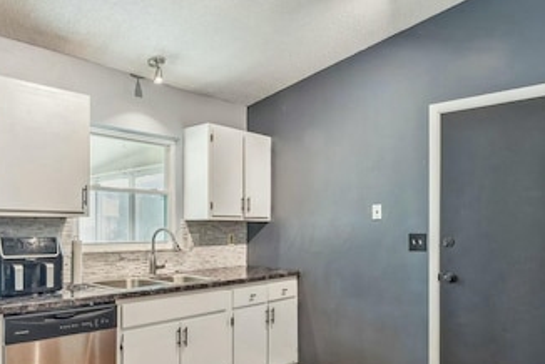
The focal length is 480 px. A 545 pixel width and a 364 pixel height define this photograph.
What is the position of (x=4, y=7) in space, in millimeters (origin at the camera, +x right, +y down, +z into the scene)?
(-1434, -919, 2609)

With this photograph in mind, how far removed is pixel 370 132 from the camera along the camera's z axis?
372cm

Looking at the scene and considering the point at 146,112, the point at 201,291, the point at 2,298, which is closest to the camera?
the point at 2,298

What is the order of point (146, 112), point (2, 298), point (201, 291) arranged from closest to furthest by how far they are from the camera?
point (2, 298), point (201, 291), point (146, 112)

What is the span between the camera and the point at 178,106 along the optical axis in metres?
3.92

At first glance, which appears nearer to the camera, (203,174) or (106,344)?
(106,344)

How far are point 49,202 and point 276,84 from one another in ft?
7.18

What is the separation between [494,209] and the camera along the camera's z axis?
10.1 ft

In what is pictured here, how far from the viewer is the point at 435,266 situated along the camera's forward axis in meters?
3.27

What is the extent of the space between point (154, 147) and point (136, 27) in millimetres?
1083

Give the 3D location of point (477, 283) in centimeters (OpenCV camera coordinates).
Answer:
(131, 66, 310)

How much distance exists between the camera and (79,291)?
106 inches

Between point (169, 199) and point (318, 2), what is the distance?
181 cm

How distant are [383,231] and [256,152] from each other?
126 centimetres

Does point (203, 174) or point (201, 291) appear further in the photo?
point (203, 174)

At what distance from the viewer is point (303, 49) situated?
366 cm

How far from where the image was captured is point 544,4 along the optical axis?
3.07 m

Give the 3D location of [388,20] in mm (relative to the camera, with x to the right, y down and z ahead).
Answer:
(780, -1077, 3469)

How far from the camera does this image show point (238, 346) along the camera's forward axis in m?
3.36

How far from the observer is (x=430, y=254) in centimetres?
330

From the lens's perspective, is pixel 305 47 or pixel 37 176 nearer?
pixel 37 176

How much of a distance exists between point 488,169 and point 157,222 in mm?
2399

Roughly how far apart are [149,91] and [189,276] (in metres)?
1.44
